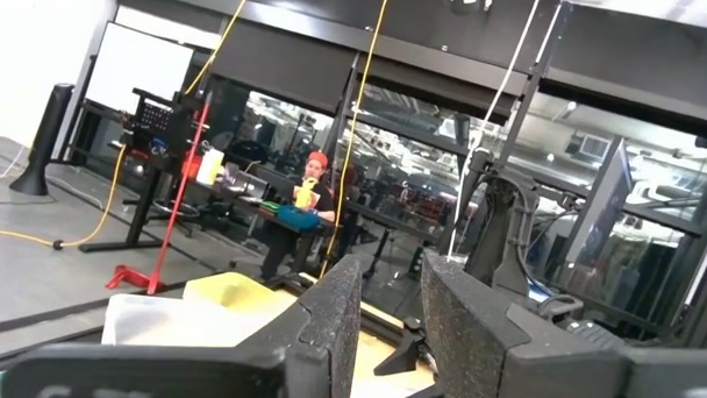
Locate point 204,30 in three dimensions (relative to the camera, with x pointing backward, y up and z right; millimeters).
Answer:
(-3574, 1597, -1420)

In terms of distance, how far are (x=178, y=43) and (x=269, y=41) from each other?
817 millimetres

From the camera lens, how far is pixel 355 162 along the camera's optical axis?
3.660 meters

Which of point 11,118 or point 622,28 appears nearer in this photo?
point 622,28

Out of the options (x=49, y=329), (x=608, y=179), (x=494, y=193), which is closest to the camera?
(x=494, y=193)

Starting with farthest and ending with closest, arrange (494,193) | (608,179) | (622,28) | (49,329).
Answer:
(622,28) > (49,329) > (608,179) > (494,193)

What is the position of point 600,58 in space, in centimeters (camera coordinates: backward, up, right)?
(-293.0, 110.0, 194.1)

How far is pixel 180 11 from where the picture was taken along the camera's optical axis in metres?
3.611

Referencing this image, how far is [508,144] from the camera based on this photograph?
3342 mm

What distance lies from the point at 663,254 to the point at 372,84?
2968 mm

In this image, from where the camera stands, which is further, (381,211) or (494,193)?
(381,211)

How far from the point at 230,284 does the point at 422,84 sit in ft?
9.925

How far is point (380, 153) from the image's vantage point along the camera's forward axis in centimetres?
362.9

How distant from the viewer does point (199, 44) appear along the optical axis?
11.792 feet

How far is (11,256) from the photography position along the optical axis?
2045 mm

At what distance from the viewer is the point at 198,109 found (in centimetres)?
230.9

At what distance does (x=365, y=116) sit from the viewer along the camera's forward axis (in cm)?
364.1

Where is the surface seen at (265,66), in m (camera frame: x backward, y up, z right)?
(-3.478, 1.217, -0.809)

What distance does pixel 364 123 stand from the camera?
364.0cm

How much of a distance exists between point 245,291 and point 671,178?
3835mm

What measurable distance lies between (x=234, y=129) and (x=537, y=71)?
2.736 meters

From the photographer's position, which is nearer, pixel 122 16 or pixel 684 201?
pixel 684 201

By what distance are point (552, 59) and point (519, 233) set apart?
2.966 meters
